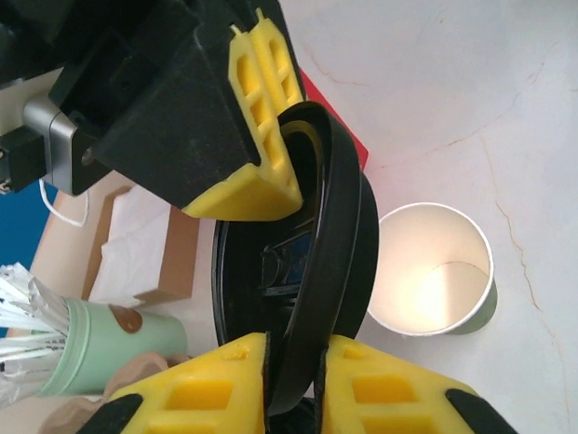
Which one is closer up, the cup seen at (432, 269) or the black lid seen at (329, 274)?
[A] the cup [B] the black lid
B
The spot at (518, 384) — depth?
[A] 44.7 centimetres [B] 26.9 centimetres
B
How far does the spot at (192, 386) lie from the point of view of this shot?
[A] 7.0 centimetres [B] 3.3 centimetres
A
Out of the spot at (16, 278) and the spot at (271, 318), which one is the farther away?
[A] the spot at (16, 278) [B] the spot at (271, 318)
A
Given the spot at (276, 349) and the spot at (204, 250), return the one farther from the camera.
[A] the spot at (204, 250) [B] the spot at (276, 349)
A
Depth reading at the spot at (359, 97)?
[A] 95.2 centimetres [B] 46.1 centimetres
B
need distance the cup seen at (432, 269) to the spot at (16, 278)
[A] 19.7 centimetres [B] 90.6 centimetres [C] 194.1 centimetres [D] 42.2 centimetres
D
Judging from the image, how far is the black lid seen at (329, 274) from the spot at (518, 384)?
[A] 2.8 centimetres [B] 26.7 centimetres [C] 12.6 centimetres [D] 6.0 centimetres
B
